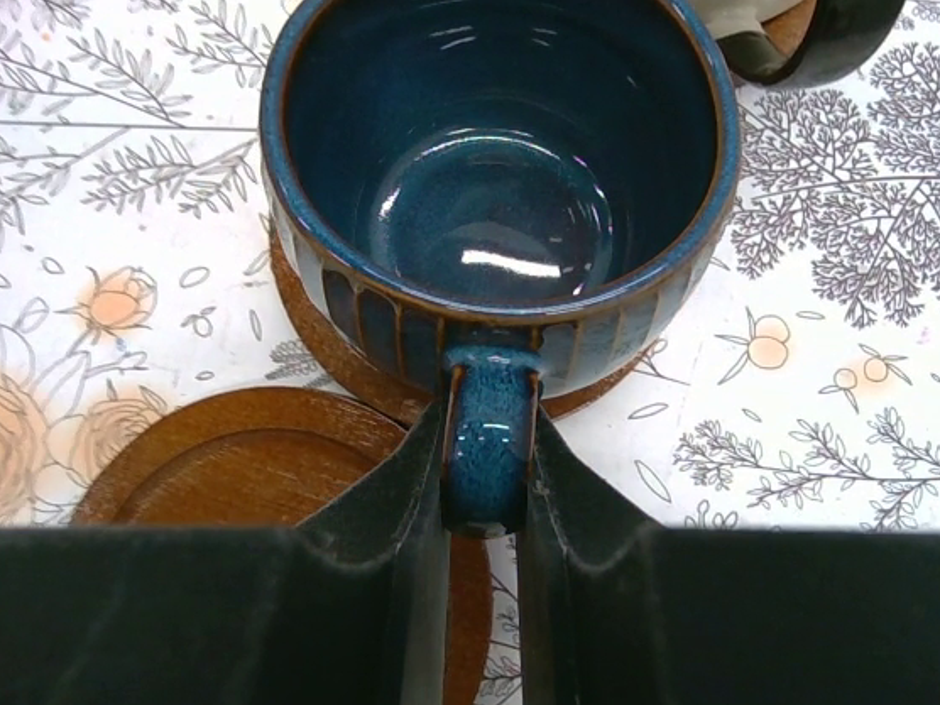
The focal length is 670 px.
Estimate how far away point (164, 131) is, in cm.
18.6
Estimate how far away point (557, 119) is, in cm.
14.9
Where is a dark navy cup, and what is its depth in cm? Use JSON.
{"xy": [501, 147], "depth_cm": 15.6}
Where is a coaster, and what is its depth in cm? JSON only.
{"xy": [261, 455], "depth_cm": 16.7}
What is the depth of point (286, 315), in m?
0.18
